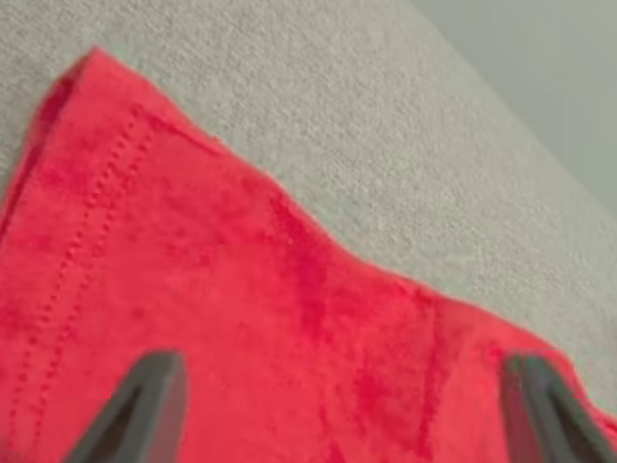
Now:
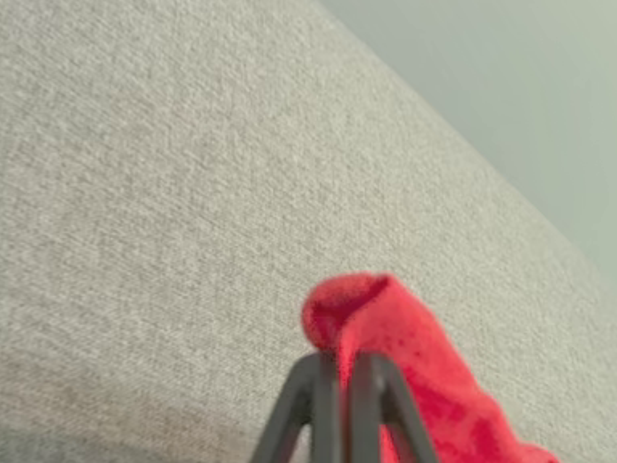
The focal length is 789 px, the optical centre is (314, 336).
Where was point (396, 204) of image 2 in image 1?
[431, 119]
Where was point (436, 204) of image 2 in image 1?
[472, 131]
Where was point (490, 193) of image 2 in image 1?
[528, 139]
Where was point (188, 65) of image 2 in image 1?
out of view
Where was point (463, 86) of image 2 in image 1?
[506, 90]
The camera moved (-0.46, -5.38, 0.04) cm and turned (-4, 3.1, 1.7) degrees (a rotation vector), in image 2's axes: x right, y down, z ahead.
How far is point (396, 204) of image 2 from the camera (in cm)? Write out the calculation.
Same point in image 1: (431, 119)
Lens distortion: small
Without the rotation = (431, 119) rotated by (4, -3.1, -1.7) degrees = (382, 57)
Disparity in y = 57 − 204 = -147 px
Pixels from centre = 57 − 336 = -279 px
Depth = (focal length × move down − pixels from centre × move ahead) ÷ disparity = (789 × (-5.38) − (-279) × 0.04) ÷ (-147) = (-4244.82 − (-11.16)) ÷ (-147) = -4233.66 ÷ (-147) = 28.8 cm
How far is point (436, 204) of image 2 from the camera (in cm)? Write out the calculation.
Same point in image 1: (472, 131)
Lens distortion: small
Without the rotation = (472, 131) rotated by (4, -3.1, -1.7) degrees = (424, 69)
Disparity in y = 69 − 204 = -135 px
Pixels from centre = 69 − 336 = -267 px
Depth = (focal length × move down − pixels from centre × move ahead) ÷ disparity = (789 × (-5.38) − (-267) × 0.04) ÷ (-135) = (-4244.82 − (-10.68)) ÷ (-135) = -4234.14 ÷ (-135) = 31.4 cm
